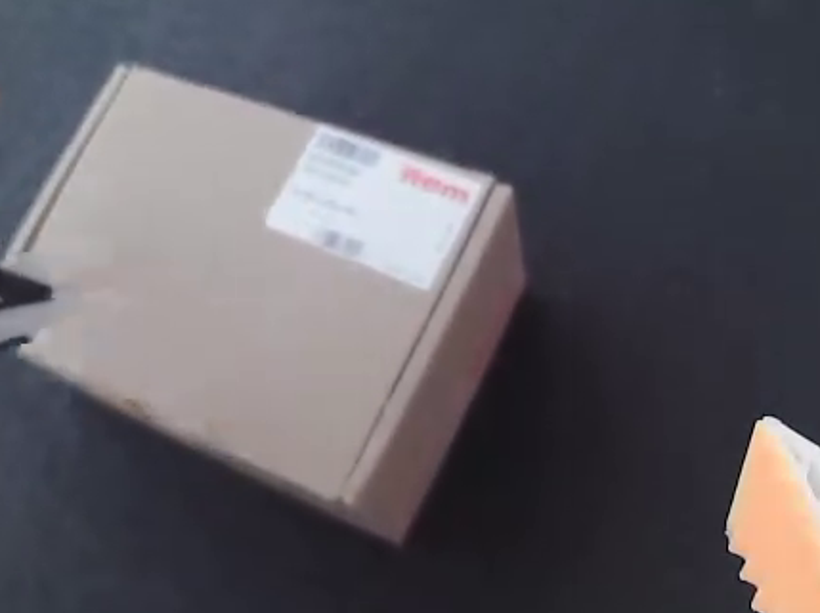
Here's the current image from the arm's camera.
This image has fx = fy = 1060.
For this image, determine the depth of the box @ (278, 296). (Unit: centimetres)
37.3 centimetres.
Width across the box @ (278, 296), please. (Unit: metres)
0.130 metres.
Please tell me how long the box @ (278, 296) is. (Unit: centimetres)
19.3 centimetres.
